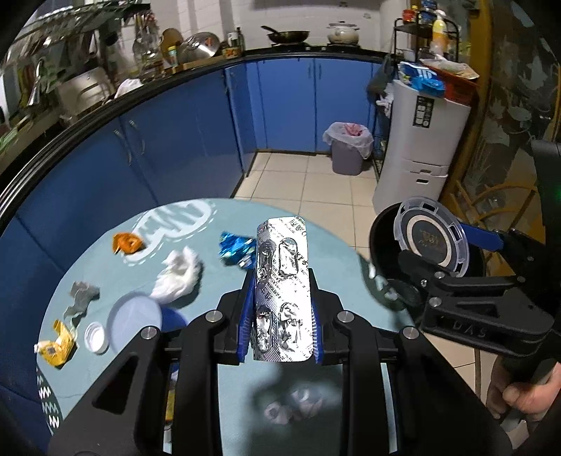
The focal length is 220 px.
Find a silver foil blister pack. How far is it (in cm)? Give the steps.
Pixel: (282, 274)
Endpoints: (254, 291), (309, 288)
Apparent span = √((309 − 254)² + (291 − 288)²) = 55 px
True span ≈ 2.6 cm
Depth = focal length × true span ÷ apparent span = 220 × 2.6 ÷ 55 = 10.4 cm
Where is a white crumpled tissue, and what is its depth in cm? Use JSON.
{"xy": [179, 277], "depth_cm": 21.4}
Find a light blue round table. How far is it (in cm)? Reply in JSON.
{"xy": [240, 391], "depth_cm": 15.1}
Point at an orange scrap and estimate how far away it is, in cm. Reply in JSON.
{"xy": [126, 243], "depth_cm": 26.6}
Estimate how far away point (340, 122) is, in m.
1.322
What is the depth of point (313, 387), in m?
0.151
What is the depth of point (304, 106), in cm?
130.8
